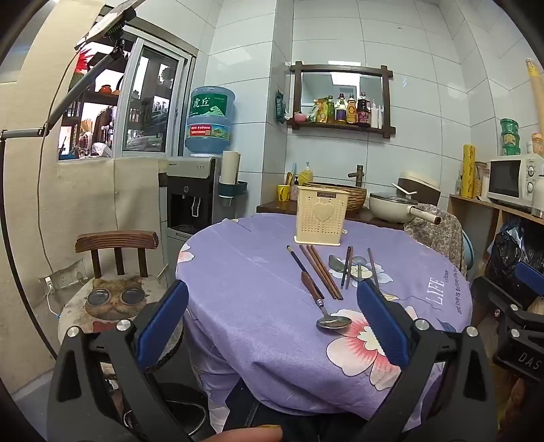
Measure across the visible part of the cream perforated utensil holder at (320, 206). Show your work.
True size ≈ 13.3 cm
Edge pixels: (297, 214), (344, 218)
Size in pixels = sqrt((344 - 297)^2 + (218 - 214)^2) = 47 px
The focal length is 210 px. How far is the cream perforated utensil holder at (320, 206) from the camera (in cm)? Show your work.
Depth = focal length * true size / size in pixels = 210 * 13.3 / 47 = 59.4 cm
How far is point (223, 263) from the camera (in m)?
0.417
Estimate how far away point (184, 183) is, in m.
1.017
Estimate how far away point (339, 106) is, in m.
1.222
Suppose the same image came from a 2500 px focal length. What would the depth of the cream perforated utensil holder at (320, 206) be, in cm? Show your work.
Depth = focal length * true size / size in pixels = 2500 * 13.3 / 47 = 707.4 cm
